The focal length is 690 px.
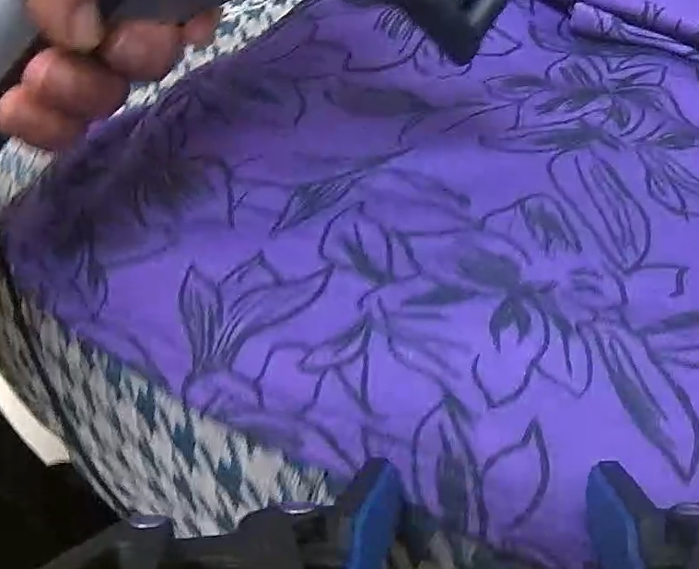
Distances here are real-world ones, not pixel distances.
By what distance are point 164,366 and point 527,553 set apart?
13.6 centimetres

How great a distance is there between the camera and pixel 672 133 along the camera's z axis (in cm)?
25.3

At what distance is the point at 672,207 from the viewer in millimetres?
221

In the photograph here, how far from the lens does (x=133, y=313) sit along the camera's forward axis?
0.246 m

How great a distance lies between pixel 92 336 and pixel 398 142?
14.4 cm

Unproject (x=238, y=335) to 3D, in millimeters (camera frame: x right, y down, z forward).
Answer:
(-36, 16, 222)

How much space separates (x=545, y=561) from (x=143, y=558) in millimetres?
105

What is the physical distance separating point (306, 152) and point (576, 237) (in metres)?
0.121

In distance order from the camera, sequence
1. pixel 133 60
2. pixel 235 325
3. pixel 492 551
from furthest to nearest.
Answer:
pixel 235 325, pixel 133 60, pixel 492 551

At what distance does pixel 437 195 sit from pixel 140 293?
4.53 inches

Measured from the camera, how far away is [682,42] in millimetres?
298

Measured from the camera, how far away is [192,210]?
26.8 cm

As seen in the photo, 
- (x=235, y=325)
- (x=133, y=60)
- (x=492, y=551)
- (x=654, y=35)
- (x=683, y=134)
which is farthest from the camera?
(x=654, y=35)

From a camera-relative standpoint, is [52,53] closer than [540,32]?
Yes

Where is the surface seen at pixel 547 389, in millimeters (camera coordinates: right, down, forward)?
(53, 28, 177)

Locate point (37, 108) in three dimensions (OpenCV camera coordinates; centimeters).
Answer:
(-9.3, -5.1, 18.2)

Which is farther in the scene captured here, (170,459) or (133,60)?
(170,459)

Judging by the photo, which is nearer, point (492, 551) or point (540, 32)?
point (492, 551)

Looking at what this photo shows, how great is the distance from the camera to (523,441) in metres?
0.169

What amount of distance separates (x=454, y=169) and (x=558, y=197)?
0.044m

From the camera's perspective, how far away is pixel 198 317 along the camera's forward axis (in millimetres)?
233

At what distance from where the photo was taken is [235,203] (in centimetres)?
26.5

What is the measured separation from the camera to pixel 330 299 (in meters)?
0.220
